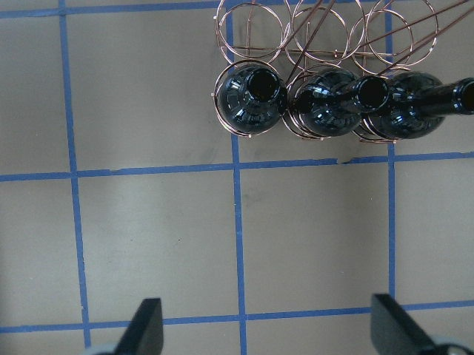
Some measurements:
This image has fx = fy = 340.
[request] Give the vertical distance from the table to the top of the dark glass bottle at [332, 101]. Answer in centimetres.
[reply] It reaches 25.5 cm.
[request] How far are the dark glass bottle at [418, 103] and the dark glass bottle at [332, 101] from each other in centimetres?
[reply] I'd say 8.3 cm.
